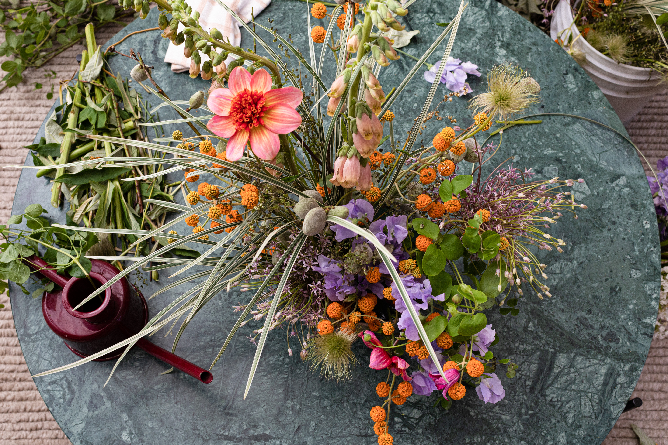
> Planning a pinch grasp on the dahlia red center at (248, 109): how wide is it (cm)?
Probably around 3.4 cm.
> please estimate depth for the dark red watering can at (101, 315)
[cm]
Depth: 59.0 cm.
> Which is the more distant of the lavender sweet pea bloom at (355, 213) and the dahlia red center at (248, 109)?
The lavender sweet pea bloom, by depth.
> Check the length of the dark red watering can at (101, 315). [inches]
It's 10.2 in long.
